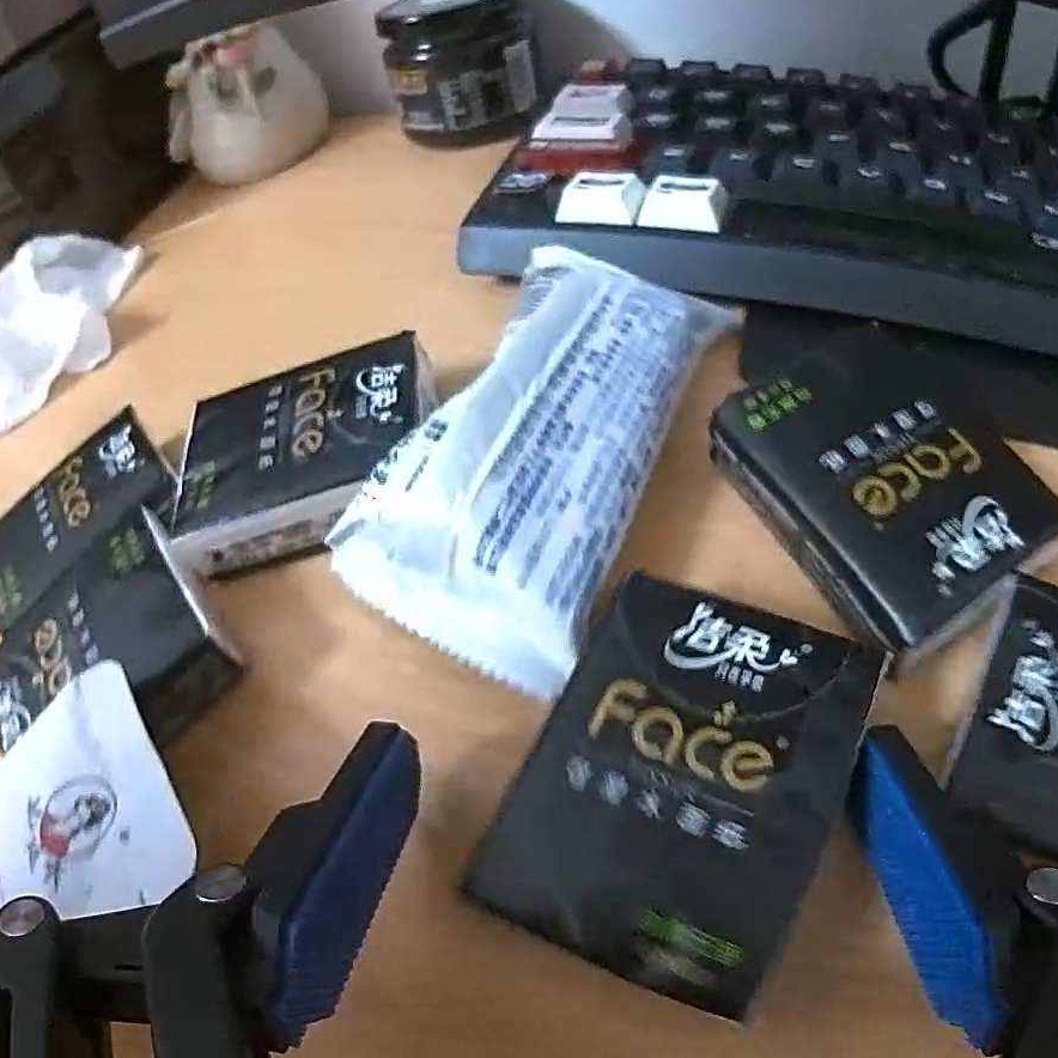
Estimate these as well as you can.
If the black tissue pack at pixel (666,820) were nudged slightly to the left in the image, would the gap between it and the white packet at pixel (486,528) in the photo shrink?
yes
If this photo is mirrored horizontally, which side of the white packet at pixel (486,528) will the black tissue pack be on, right or left?
left
